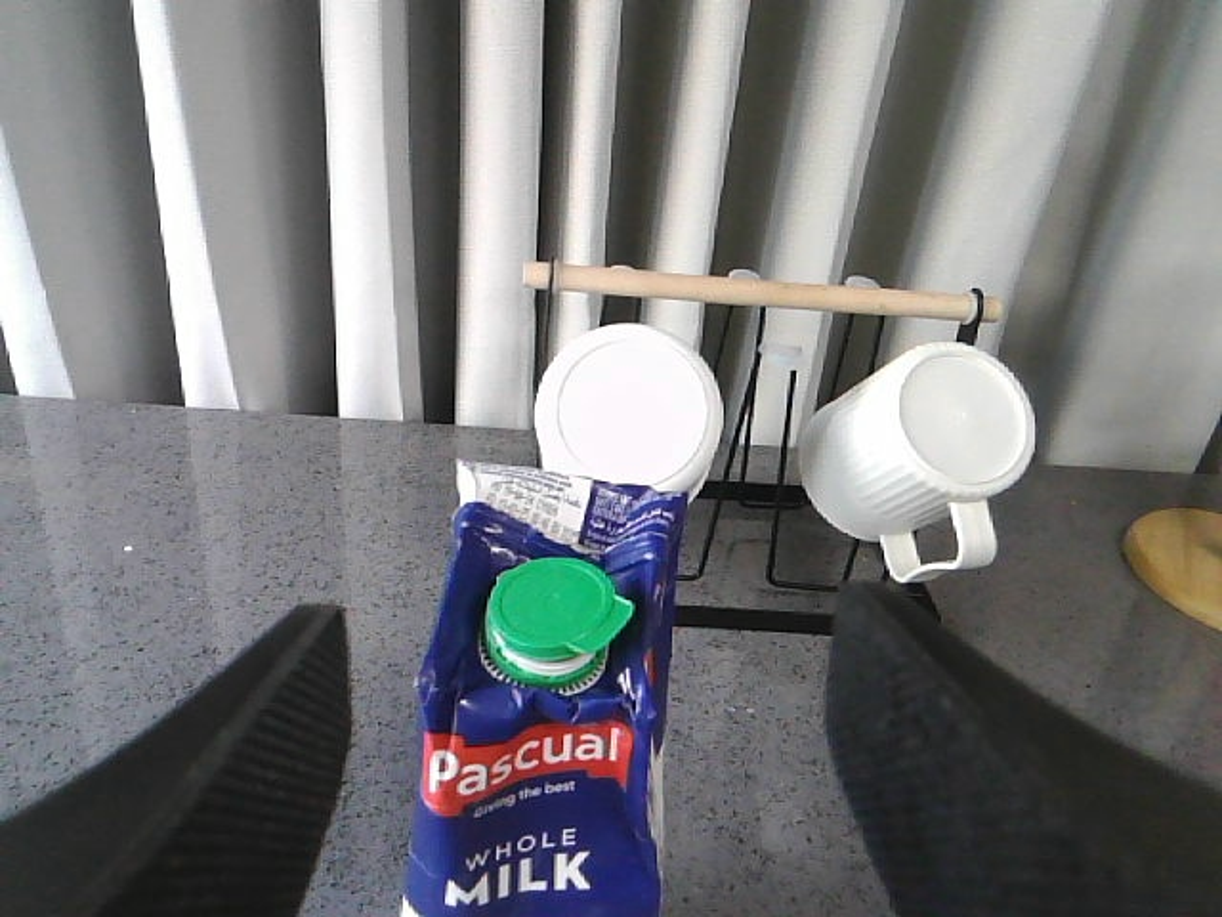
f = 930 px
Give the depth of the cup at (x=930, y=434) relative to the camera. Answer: approximately 42 centimetres
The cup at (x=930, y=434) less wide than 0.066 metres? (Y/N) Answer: N
